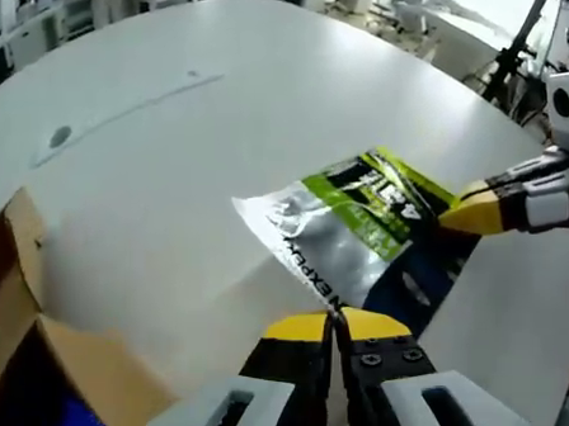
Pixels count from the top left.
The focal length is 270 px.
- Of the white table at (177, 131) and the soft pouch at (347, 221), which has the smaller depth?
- the soft pouch
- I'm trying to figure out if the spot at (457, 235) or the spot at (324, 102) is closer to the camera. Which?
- the spot at (457, 235)
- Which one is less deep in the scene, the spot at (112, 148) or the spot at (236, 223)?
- the spot at (236, 223)
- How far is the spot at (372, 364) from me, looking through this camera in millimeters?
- 65 millimetres
